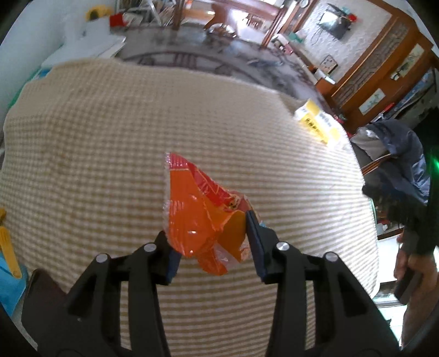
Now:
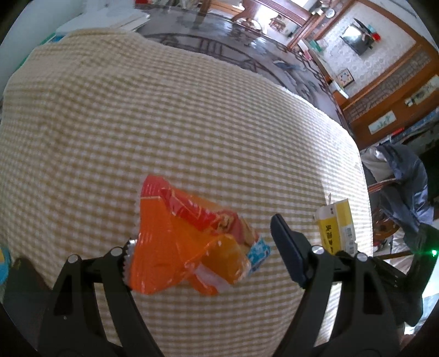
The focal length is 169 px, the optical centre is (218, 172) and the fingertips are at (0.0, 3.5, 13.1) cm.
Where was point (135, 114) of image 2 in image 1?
[124, 133]
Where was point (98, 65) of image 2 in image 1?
[86, 94]
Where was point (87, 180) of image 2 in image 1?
[91, 194]
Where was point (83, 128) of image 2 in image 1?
[82, 151]
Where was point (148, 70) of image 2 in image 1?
[131, 92]
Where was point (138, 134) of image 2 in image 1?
[128, 150]
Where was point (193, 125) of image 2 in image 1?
[174, 135]
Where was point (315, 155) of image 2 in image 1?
[297, 143]
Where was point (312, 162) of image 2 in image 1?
[294, 150]
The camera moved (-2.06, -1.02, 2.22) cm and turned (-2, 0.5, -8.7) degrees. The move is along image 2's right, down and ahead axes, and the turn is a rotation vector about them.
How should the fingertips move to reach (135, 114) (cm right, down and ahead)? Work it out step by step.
In image 1: (124, 133)
Lens distortion: too large to triangulate
Depth by eye ≈ 16.7 cm
Right of the camera ≈ -9.4 cm
Down from the camera ≈ -6.5 cm
From the fingertips = (right, down, depth) - fingertips = (-9.4, -6.5, 16.7) - (0.0, 3.5, 13.1) = (-9.4, -10.0, 3.6) cm
Between the fingers? no
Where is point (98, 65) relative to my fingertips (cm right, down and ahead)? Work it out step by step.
In image 1: (86, 94)
Lens distortion: too large to triangulate
Depth by eye ≈ 15.0 cm
Right of the camera ≈ -16.3 cm
Down from the camera ≈ -14.4 cm
From the fingertips = (right, down, depth) - fingertips = (-16.3, -14.4, 15.0) - (0.0, 3.5, 13.1) = (-16.3, -17.9, 1.9) cm
Between the fingers? no
